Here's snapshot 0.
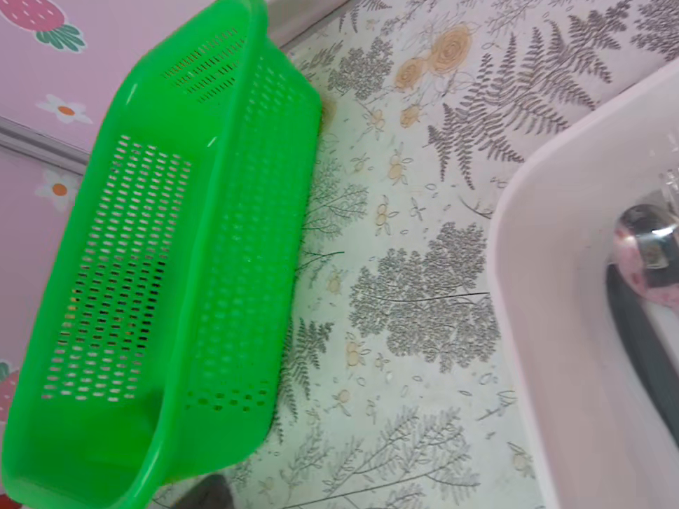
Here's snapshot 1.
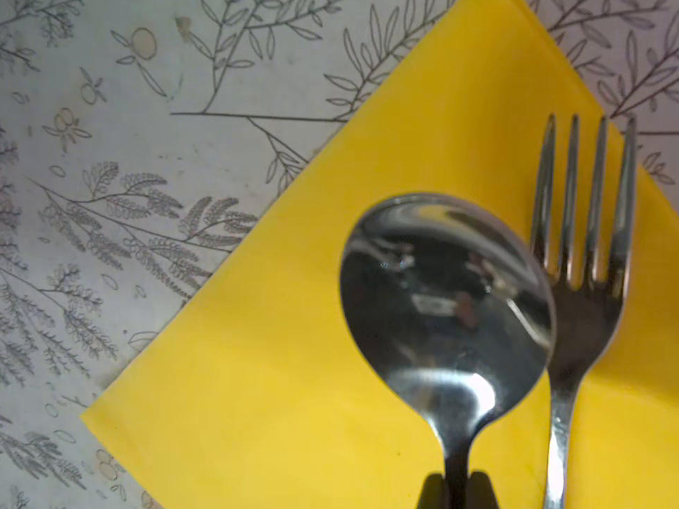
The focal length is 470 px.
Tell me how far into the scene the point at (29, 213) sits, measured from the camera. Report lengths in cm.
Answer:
19.6 cm
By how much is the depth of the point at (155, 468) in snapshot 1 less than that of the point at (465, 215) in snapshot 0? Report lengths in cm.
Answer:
10.6 cm
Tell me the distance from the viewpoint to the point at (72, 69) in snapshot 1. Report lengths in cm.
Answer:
16.4 cm
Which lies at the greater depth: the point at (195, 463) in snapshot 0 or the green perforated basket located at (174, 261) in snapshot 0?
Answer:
the green perforated basket located at (174, 261) in snapshot 0
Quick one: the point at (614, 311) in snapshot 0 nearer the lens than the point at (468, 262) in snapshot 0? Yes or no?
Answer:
yes
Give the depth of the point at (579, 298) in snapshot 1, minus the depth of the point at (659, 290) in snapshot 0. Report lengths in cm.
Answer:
-8.4 cm
